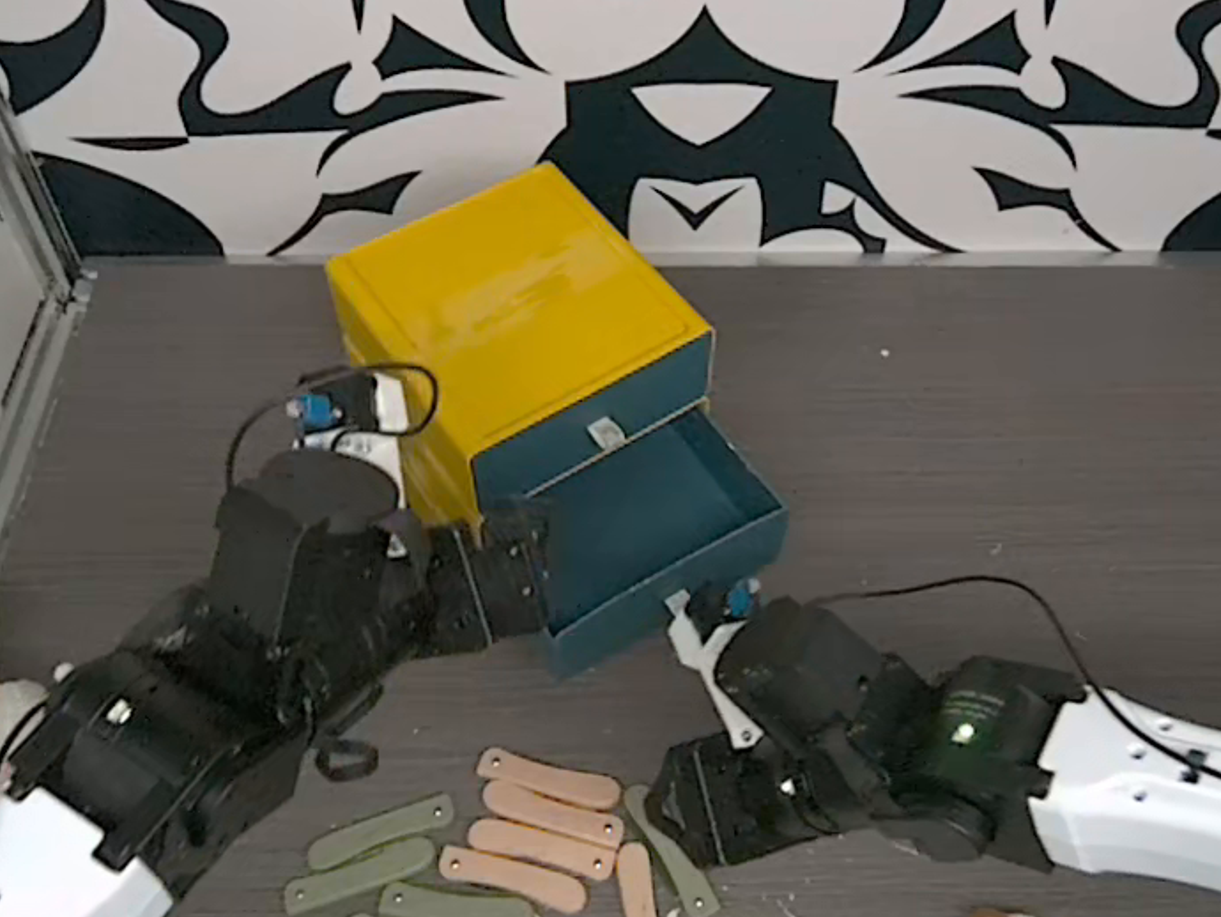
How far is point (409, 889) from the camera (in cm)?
86.9
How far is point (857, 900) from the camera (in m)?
0.873
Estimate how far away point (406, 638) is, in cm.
61.4
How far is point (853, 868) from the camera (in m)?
0.888
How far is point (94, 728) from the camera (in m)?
0.494
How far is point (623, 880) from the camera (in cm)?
87.3
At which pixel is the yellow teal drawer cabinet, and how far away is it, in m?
(574, 385), 0.855 m
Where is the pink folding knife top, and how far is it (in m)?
(542, 772), 0.917 m
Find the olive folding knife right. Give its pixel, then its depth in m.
(699, 896), 0.865 m
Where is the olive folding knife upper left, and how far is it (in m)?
(344, 839), 0.885 m
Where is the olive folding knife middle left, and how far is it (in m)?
(409, 859), 0.877 m
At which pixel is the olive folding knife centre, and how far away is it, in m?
(445, 907), 0.864 m
